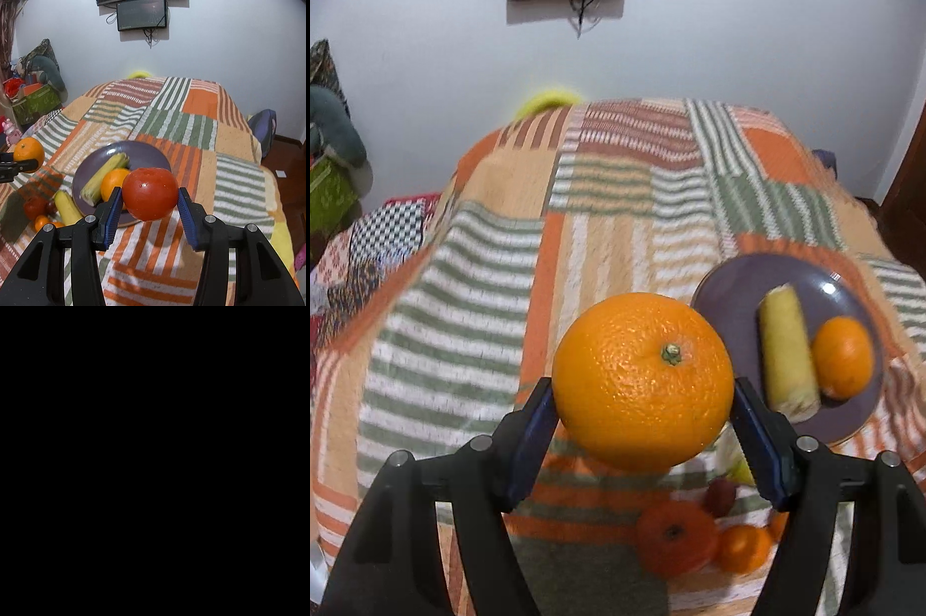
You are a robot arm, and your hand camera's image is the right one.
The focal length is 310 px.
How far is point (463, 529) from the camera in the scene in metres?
0.048

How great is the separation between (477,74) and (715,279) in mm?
1160

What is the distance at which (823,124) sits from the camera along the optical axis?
1098 mm

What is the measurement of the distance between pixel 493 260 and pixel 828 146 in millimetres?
1773

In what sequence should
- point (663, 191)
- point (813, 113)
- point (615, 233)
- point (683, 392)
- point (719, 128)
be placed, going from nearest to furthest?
point (683, 392) < point (615, 233) < point (663, 191) < point (719, 128) < point (813, 113)

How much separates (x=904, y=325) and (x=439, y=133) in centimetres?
145.4

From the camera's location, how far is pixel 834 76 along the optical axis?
2.849ft

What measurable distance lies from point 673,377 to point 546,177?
317 mm

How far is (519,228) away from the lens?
300 millimetres

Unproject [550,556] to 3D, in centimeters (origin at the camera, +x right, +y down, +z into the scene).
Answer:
(-4.3, 14.2, 13.0)

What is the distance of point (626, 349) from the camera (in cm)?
10.0

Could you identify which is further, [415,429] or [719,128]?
[719,128]

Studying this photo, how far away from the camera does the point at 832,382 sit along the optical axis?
7.04 inches

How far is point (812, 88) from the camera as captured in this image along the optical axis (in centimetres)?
94.3

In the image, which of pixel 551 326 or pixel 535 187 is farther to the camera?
pixel 535 187

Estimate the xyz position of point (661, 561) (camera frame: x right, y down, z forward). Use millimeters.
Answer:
(18, 129, 115)

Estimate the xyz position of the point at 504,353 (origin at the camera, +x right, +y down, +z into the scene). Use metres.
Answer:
(-0.090, 0.036, 0.229)

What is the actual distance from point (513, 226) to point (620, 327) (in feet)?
0.789

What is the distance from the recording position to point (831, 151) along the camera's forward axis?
1.227 m

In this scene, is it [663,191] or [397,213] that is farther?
[397,213]

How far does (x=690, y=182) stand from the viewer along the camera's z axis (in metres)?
0.357

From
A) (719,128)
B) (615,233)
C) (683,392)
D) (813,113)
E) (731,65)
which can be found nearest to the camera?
(683,392)

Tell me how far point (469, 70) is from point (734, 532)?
1332mm
